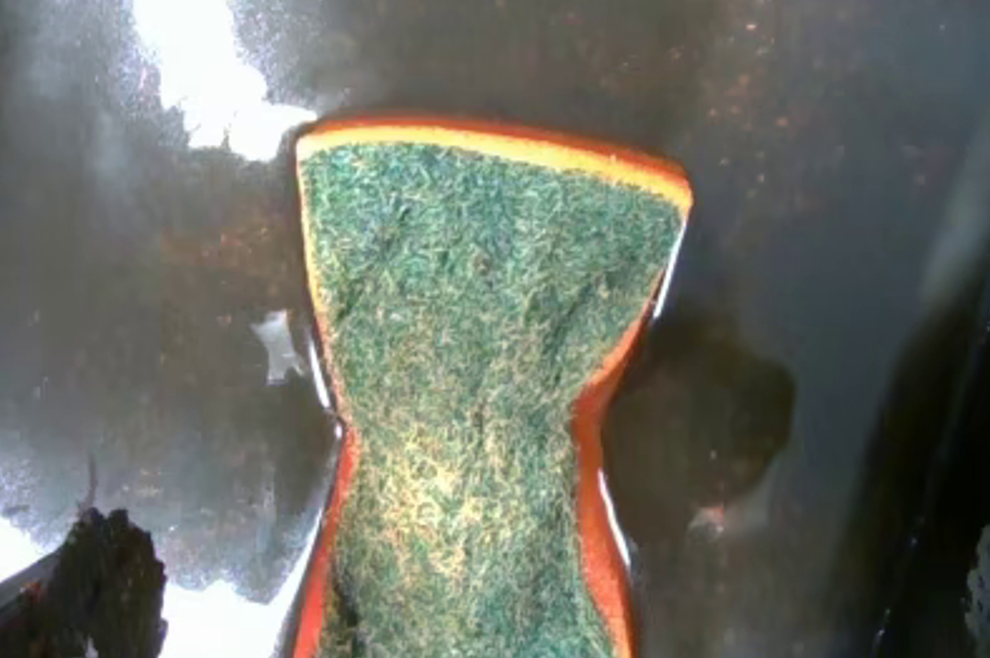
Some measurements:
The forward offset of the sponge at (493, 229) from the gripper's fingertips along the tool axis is 34 mm.
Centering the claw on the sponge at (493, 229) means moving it 9 mm to the left and 28 mm up.
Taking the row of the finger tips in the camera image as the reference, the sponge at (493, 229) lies above it.
